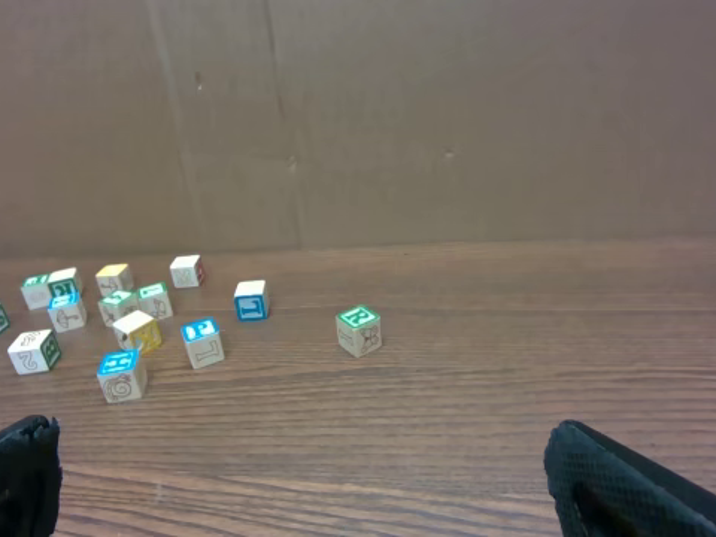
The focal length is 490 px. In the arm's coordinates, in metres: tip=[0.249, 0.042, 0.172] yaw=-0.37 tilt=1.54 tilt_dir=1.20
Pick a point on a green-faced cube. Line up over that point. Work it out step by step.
Green-faced cube: at (358, 321)
Going straight down, the gripper lands: below the picture
Offset right in the picture: about 0.017 m
Offset up in the picture: about 0.283 m
Picture right, in the arm's axes = (cos(yaw), sin(yaw)) = (cos(-0.37), sin(-0.37)) = (0.932, -0.362)
Picture up, in the arm's axes = (-sin(yaw), cos(yaw)) = (0.362, 0.932)
Move = offset right * picture right + offset up * picture up = 0.017 * (0.932, -0.362) + 0.283 * (0.362, 0.932) = (0.118, 0.258) m
New position = tip + move = (0.249, 0.042) + (0.118, 0.258) = (0.367, 0.300) m
Distance to move = sqrt(0.118^2 + 0.258^2) = 0.284 m
Lined up to begin with (within 0.02 m)? 0.284 >= 0.02, so no
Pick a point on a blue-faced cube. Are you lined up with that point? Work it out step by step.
Blue-faced cube: at (123, 378)
Going straight down, the gripper lands: below the picture
Offset right in the picture: about -0.179 m
Offset up in the picture: about 0.241 m
Picture right, in the arm's axes = (cos(yaw), sin(yaw)) = (cos(-0.37), sin(-0.37)) = (0.932, -0.362)
Picture up, in the arm's axes = (-sin(yaw), cos(yaw)) = (0.362, 0.932)
Move = offset right * picture right + offset up * picture up = -0.179 * (0.932, -0.362) + 0.241 * (0.362, 0.932) = (-0.080, 0.289) m
New position = tip + move = (0.249, 0.042) + (-0.080, 0.289) = (0.169, 0.331) m
Distance to move = sqrt((-0.080)^2 + 0.289^2) = 0.300 m
Lined up (within 0.02 m)? 0.300 >= 0.02, so no
